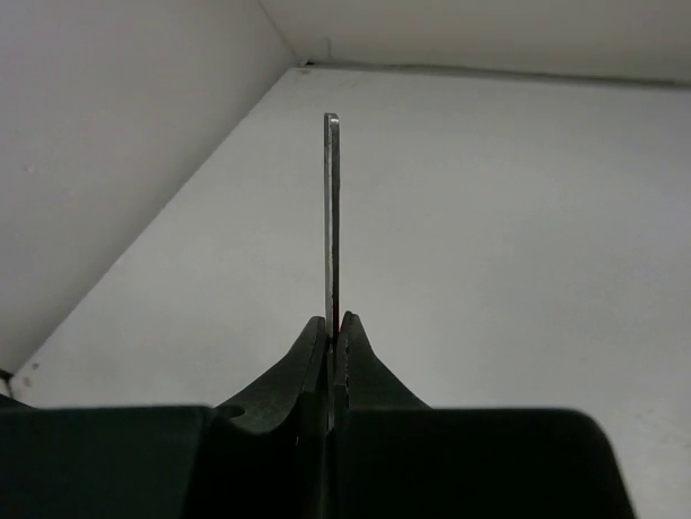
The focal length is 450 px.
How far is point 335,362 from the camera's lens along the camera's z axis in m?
0.10

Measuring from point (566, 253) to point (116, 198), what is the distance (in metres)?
0.67

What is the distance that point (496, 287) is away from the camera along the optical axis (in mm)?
383

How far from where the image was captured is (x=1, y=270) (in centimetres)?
66.3

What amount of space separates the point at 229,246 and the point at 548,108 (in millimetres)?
418

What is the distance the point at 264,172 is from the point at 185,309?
0.23m

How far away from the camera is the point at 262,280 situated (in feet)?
1.74

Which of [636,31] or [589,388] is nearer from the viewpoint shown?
[589,388]

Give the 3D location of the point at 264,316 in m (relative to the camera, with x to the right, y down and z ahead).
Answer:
(-0.089, 0.063, 0.496)

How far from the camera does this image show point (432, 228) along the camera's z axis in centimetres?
45.4

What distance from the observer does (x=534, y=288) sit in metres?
0.37

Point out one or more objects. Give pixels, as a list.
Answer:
- black-handled scissors (331, 209)

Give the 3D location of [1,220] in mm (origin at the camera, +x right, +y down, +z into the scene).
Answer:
(-493, -56, 644)

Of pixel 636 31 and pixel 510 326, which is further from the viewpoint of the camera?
pixel 636 31

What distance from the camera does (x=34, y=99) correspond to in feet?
2.06

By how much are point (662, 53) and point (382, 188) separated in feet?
0.98

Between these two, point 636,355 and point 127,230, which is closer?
point 636,355

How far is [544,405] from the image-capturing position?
314 mm
